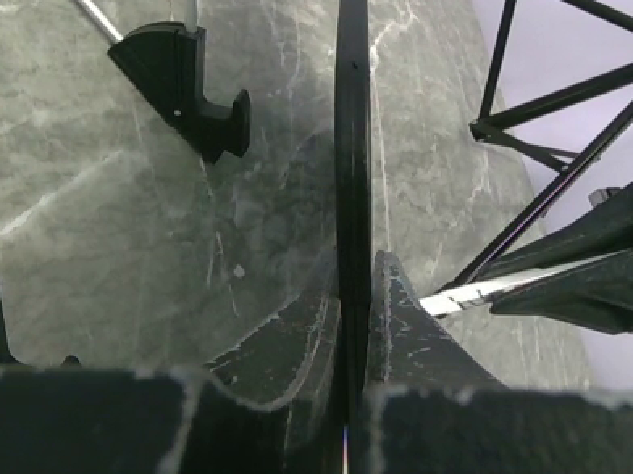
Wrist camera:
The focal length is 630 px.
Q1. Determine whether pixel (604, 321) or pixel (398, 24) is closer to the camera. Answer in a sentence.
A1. Of pixel (398, 24) and pixel (604, 321), the one nearer the lens is pixel (604, 321).

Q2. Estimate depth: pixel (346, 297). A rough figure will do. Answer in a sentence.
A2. In camera coordinates, pixel (346, 297) has a depth of 11 centimeters.

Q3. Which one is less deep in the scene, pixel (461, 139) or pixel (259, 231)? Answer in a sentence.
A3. Weighing pixel (461, 139) against pixel (259, 231) for camera distance, the nearer is pixel (259, 231).

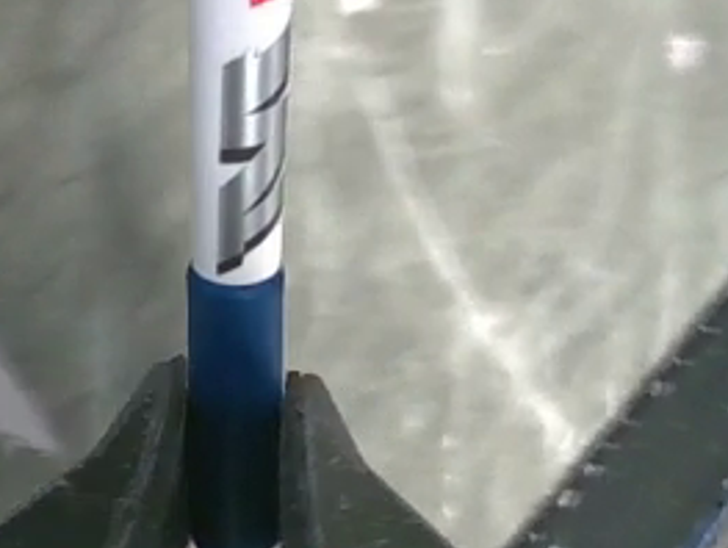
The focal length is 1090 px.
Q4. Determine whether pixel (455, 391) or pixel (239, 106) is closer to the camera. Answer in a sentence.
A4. Of pixel (239, 106) and pixel (455, 391), the one nearer the lens is pixel (239, 106).

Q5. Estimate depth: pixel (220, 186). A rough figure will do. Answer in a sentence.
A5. In camera coordinates, pixel (220, 186) has a depth of 11 centimeters.

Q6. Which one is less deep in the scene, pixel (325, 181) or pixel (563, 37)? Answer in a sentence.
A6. Weighing pixel (325, 181) against pixel (563, 37) for camera distance, the nearer is pixel (325, 181).

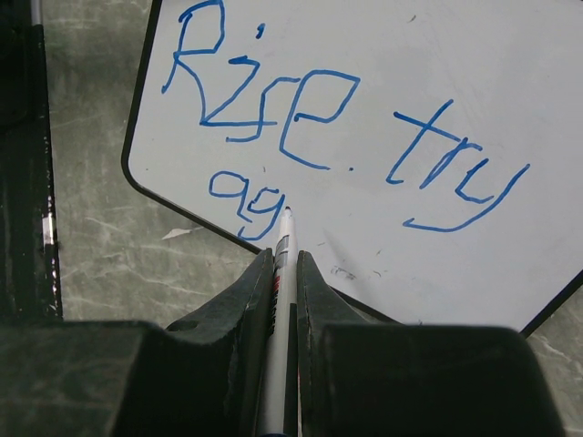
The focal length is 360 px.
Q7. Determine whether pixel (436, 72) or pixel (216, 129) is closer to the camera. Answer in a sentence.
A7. Of pixel (216, 129) and pixel (436, 72), the one nearer the lens is pixel (436, 72).

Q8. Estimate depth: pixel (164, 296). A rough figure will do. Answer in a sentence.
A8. In camera coordinates, pixel (164, 296) has a depth of 30 centimeters.

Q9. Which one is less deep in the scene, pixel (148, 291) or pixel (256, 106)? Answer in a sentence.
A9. Weighing pixel (148, 291) against pixel (256, 106) for camera distance, the nearer is pixel (256, 106).

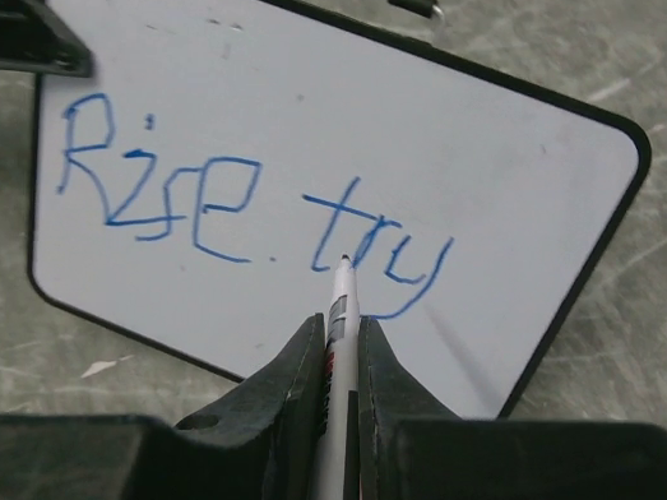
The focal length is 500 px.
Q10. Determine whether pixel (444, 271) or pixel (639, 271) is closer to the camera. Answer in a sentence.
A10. Of pixel (639, 271) and pixel (444, 271), the one nearer the lens is pixel (444, 271).

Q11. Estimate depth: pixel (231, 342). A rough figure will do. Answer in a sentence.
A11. In camera coordinates, pixel (231, 342) has a depth of 29 centimeters.

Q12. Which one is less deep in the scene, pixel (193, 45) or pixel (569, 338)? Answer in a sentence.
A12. Weighing pixel (193, 45) against pixel (569, 338) for camera distance, the nearer is pixel (193, 45).

